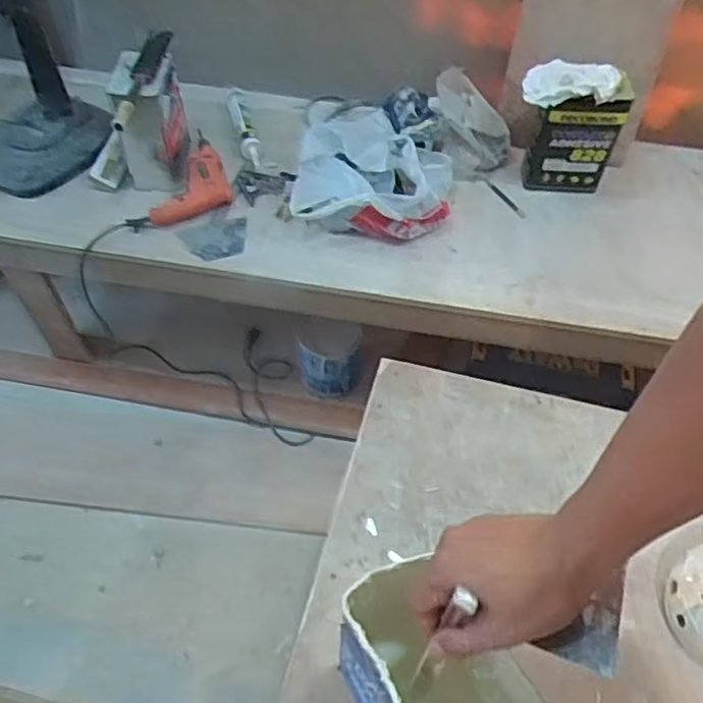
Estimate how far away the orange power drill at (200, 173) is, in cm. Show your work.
Endpoints: (207, 140), (153, 225)
Physical span ≈ 21.2 cm
Span in the image = √((207 − 153)² + (225 − 140)²) = 101 px
Focal length ≈ 680 px
Depth = focal length × physical span / span in the image = 680 × 21.2 / 101 = 142.7 cm
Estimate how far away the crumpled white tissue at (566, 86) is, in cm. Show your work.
Endpoints: (521, 86), (624, 77)
Physical span ≈ 20.1 cm
Span in the image = √((624 − 521)² + (86 − 77)²) = 103 px
Depth = focal length × physical span / span in the image = 680 × 20.1 / 103 = 132.7 cm
